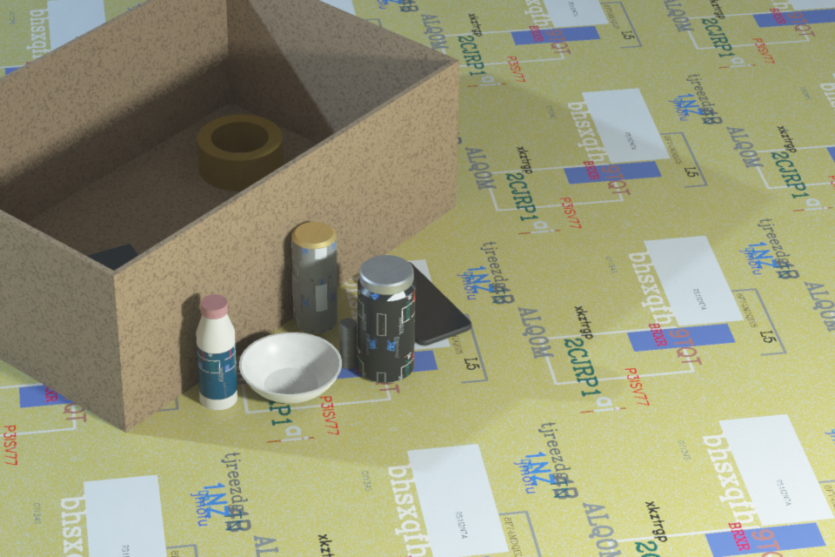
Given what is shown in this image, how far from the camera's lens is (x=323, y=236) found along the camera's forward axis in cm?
277.2

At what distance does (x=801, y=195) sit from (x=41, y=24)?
1.131 meters

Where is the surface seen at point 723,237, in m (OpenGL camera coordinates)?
(0.391, 0.053, -3.015)

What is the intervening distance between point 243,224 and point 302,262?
0.335 feet

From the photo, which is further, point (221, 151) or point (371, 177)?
point (221, 151)

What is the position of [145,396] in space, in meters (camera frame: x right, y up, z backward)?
(-0.310, -0.134, -2.688)

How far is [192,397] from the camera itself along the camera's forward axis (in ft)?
8.986

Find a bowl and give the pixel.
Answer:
[290,366]

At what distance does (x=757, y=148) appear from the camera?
3186 millimetres

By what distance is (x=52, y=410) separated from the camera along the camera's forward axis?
8.912ft

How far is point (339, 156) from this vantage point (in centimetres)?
280.8

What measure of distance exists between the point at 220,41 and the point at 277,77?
9.6 cm

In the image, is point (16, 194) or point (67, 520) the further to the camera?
point (16, 194)

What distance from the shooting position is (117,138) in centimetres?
309.6

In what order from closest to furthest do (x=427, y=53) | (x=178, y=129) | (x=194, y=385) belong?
(x=194, y=385) → (x=427, y=53) → (x=178, y=129)

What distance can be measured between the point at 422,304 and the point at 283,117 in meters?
0.446

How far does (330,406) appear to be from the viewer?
272.8 cm

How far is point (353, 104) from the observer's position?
3.091m

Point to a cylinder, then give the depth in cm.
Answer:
(348, 343), 276.2 cm
